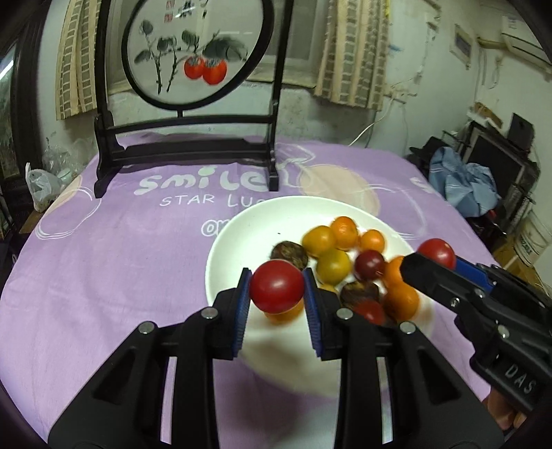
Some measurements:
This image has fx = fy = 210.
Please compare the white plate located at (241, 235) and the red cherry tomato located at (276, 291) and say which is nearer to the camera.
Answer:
The red cherry tomato is closer.
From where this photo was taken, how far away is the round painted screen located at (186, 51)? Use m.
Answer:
It's roughly 0.241 meters from the lens.
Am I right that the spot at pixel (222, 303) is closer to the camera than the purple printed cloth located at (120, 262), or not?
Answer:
Yes
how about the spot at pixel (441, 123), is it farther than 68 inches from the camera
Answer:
No
